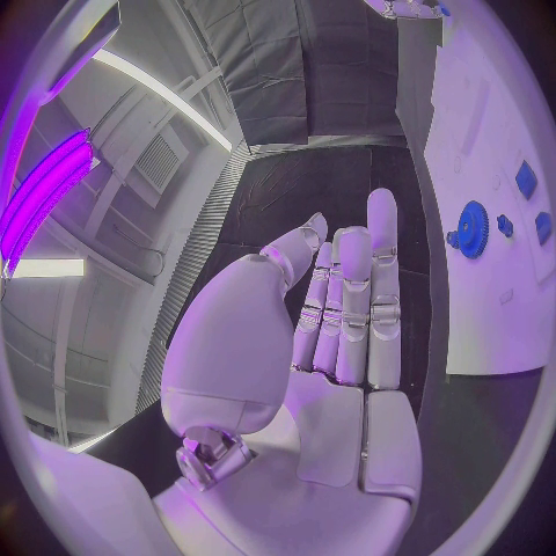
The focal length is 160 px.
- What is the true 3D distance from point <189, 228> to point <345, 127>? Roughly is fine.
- about 5 ft
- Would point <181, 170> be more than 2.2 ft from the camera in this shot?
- yes
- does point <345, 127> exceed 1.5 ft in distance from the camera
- yes
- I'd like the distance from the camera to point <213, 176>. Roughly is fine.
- about 5 ft
